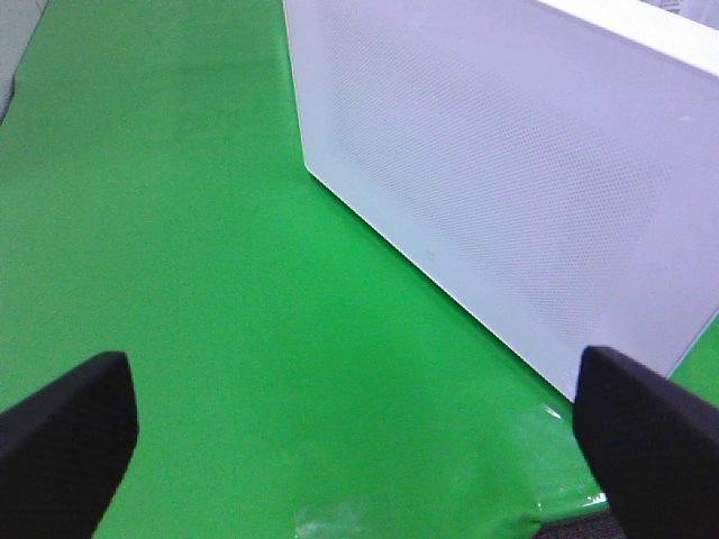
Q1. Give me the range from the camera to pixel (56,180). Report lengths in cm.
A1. 57.0 cm

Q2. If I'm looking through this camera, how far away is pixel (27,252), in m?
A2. 0.504 m

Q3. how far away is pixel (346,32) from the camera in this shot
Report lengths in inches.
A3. 14.5 in

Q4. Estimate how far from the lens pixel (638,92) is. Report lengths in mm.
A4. 226 mm

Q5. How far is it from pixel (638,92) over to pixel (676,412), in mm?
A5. 174 mm

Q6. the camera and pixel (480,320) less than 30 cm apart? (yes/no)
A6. no

